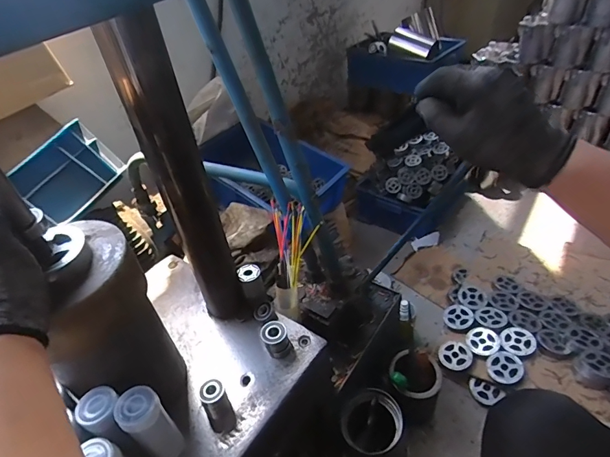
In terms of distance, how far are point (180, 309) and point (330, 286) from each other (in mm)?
280

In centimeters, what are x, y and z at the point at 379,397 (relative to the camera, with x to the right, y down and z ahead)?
(14.8, 33.6, 77.6)

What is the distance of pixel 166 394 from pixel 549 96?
1763mm

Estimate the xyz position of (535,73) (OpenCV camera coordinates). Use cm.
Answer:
(91.0, -61.3, 154.1)

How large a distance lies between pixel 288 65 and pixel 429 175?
0.716 meters

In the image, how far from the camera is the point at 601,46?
1316 mm

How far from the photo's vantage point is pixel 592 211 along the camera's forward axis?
14.39 inches

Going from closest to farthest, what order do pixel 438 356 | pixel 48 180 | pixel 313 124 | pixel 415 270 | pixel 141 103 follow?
pixel 141 103
pixel 48 180
pixel 438 356
pixel 415 270
pixel 313 124

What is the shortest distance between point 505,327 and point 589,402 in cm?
22.2

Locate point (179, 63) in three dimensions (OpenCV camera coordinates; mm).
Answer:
(-400, -526, 1243)

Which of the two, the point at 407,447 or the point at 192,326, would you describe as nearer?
the point at 192,326

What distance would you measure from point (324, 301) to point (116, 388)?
0.408 m

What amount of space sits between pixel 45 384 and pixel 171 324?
37.9 centimetres

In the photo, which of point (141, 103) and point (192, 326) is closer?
point (141, 103)

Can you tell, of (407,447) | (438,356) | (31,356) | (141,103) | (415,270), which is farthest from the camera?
(415,270)

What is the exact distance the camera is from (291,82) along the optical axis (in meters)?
1.556

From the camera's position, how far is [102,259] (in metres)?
0.414

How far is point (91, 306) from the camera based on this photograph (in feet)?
1.246

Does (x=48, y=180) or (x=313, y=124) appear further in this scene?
(x=313, y=124)

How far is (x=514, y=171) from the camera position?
0.372 meters

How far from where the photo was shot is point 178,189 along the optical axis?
49.6 cm

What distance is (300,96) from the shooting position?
5.518 feet

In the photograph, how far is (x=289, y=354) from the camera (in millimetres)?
584
